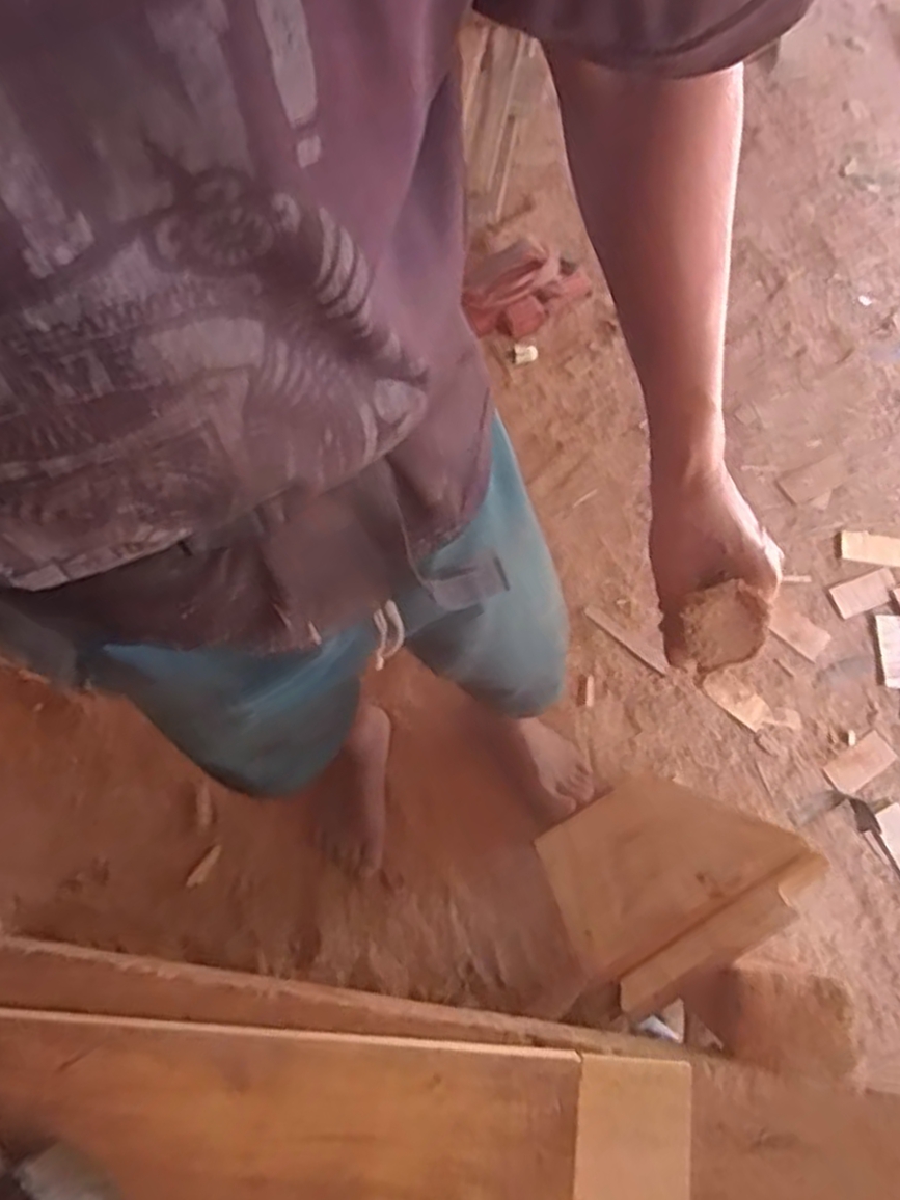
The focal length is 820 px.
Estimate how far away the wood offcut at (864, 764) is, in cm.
127.4
